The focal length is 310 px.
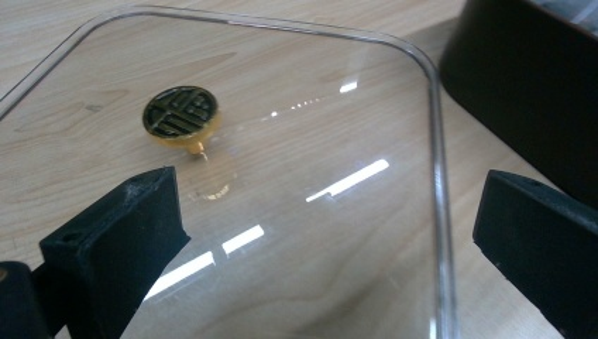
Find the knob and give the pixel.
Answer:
(179, 117)

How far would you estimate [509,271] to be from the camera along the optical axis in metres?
0.075

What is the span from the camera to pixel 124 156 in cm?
16.0

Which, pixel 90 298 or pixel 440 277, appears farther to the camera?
pixel 440 277

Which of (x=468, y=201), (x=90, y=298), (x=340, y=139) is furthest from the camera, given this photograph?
(x=340, y=139)

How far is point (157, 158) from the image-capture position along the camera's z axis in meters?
0.159

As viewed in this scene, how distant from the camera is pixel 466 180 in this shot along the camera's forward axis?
0.505 ft

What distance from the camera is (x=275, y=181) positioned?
0.500ft

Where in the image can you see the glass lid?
(296,141)

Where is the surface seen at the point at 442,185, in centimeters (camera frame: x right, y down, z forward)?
(7.2, 0.8, 15.2)

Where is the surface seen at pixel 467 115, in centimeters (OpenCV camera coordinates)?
(10.0, -3.2, 17.8)

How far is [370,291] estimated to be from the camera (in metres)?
0.124

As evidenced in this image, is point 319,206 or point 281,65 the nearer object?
point 319,206

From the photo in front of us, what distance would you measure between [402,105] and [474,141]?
0.044 meters

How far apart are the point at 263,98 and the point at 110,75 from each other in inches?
3.97

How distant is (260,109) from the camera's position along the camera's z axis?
179 millimetres

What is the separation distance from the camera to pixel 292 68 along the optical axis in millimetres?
200

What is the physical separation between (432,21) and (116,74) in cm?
22.8

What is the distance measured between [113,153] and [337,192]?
0.119 m
